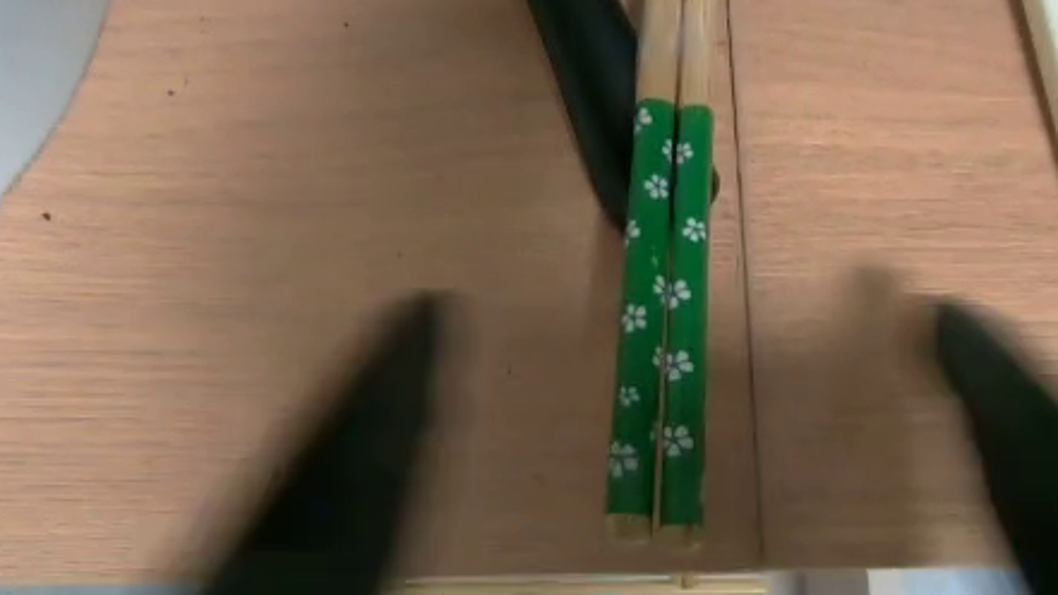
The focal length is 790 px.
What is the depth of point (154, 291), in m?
0.150
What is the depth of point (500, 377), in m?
0.147
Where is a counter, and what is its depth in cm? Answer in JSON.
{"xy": [229, 385], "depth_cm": 14.5}
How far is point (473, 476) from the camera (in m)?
0.141
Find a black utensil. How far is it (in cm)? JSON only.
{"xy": [564, 49], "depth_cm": 16.0}
